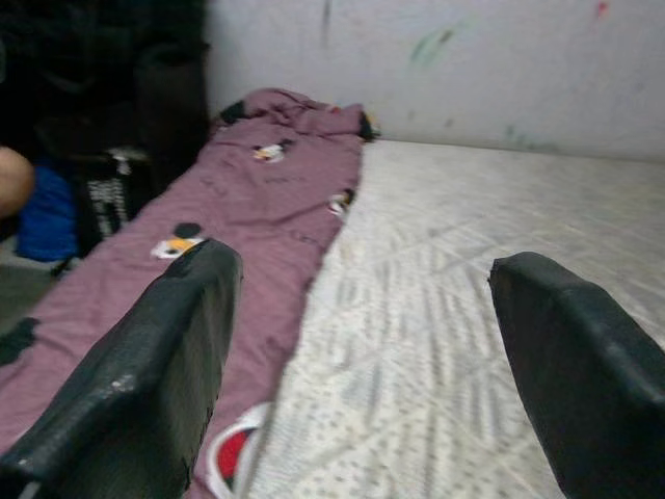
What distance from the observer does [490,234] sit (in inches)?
34.65

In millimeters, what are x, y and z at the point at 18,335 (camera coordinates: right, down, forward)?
(-445, 125, 598)

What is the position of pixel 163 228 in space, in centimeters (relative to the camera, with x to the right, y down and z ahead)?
(-33.9, -3.7, 84.5)

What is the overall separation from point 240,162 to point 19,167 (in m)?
0.470

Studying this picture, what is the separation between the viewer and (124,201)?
50.16 inches

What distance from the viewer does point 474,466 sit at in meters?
0.455

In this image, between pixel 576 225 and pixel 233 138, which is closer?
pixel 576 225

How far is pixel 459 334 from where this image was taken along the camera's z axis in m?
0.625

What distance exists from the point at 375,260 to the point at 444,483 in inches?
16.26

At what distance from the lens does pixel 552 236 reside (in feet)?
2.883

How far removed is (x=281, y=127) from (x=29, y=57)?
639 mm

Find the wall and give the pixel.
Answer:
(468, 61)

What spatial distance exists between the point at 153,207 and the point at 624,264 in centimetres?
95.7

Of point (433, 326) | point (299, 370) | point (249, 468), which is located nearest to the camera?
point (249, 468)

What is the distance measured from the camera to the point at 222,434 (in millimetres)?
446

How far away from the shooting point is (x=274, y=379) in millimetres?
521

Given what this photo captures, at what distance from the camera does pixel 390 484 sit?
438mm

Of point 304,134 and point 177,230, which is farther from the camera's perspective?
point 304,134
